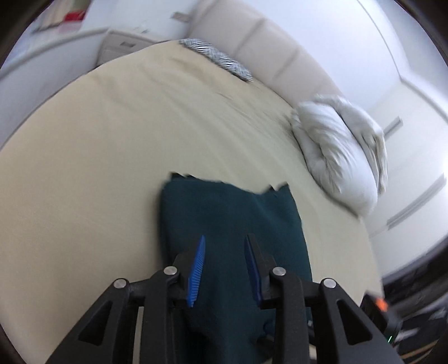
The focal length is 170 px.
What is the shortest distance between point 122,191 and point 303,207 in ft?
1.31

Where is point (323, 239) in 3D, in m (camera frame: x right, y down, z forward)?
(0.262, 0.121, 0.392)

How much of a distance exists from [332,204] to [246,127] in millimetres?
462

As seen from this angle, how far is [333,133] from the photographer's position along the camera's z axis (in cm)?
57.0

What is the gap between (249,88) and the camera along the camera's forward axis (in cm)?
94.5

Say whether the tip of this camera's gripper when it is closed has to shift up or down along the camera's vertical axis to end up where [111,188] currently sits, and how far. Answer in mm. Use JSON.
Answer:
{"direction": "up", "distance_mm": 40}

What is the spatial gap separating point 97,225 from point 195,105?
0.36 meters

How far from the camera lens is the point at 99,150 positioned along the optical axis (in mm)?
176

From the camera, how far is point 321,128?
621mm

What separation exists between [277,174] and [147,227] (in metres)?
0.34

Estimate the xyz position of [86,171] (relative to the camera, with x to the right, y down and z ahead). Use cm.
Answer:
(-16.3, -2.6, 15.3)

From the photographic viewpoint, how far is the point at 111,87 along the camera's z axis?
247mm

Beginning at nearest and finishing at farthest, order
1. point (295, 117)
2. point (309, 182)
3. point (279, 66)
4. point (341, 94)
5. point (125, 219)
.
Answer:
point (125, 219)
point (309, 182)
point (295, 117)
point (279, 66)
point (341, 94)

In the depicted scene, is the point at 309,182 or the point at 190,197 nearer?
the point at 190,197

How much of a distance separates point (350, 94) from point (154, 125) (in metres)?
2.33

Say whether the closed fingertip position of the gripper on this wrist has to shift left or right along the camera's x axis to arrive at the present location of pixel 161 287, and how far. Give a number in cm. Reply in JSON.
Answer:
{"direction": "left", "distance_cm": 2.7}

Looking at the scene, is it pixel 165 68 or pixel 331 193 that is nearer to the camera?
pixel 165 68

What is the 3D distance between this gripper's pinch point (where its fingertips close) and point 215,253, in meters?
0.04

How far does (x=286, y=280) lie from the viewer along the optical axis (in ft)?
0.23

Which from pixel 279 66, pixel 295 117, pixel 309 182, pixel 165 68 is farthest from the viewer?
pixel 279 66

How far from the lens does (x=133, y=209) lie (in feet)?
0.56

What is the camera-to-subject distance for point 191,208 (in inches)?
7.16

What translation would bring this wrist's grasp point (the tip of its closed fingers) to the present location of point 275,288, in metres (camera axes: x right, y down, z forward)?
(0.024, 0.010, -0.061)

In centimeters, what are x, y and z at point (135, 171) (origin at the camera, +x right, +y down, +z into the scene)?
(-11.3, -2.8, 19.6)

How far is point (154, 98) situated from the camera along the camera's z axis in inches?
11.99

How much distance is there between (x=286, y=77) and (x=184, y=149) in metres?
1.55
